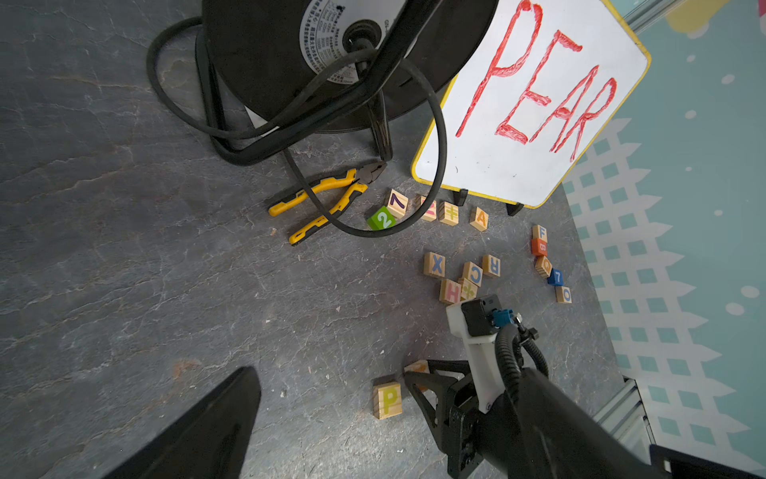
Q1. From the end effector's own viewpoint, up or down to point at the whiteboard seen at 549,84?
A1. Up.

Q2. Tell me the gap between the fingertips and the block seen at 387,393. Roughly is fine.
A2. Roughly 24 centimetres.

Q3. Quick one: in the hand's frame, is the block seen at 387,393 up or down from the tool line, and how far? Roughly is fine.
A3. 20 centimetres down.

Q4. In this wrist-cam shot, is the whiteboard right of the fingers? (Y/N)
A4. Y.

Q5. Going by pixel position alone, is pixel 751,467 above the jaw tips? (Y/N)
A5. N.

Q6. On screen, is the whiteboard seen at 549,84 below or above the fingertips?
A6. Above.

